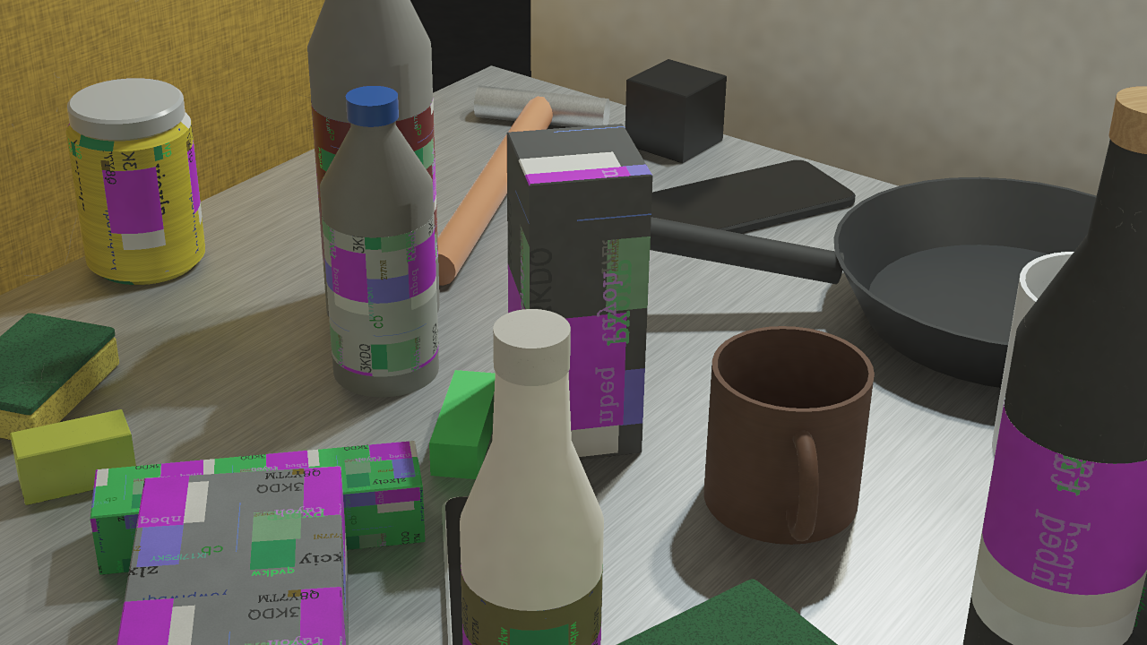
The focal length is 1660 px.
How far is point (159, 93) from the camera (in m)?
1.12
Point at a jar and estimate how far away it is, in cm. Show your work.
Location: (135, 180)
Endpoints: (121, 78), (150, 283)
Span in the image = √((150 − 121)² + (283 − 78)²) = 207 px
Physical span ≈ 14.0 cm
Distance from the camera = focal length × physical span ÷ span in the image = 1660 × 14.0 ÷ 207 = 112.3 cm
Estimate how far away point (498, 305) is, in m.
1.12
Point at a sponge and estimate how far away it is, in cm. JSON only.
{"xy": [50, 369], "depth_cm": 99.4}
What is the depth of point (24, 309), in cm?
110.9
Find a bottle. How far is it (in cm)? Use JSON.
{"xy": [531, 503], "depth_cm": 65.9}
